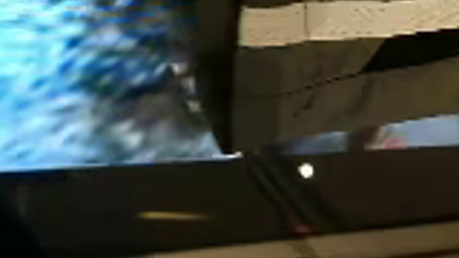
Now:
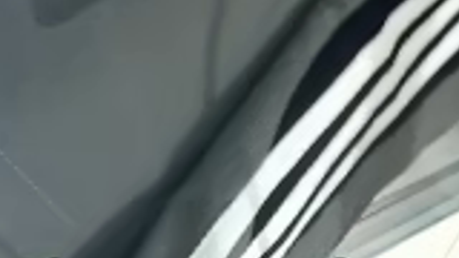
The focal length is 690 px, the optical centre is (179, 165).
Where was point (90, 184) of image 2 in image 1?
out of view
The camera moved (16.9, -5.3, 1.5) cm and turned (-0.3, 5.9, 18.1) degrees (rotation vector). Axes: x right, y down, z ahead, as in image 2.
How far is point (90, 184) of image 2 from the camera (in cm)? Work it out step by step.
In image 1: out of view, so can't triangulate
Depth by eye ~ 26.1 cm
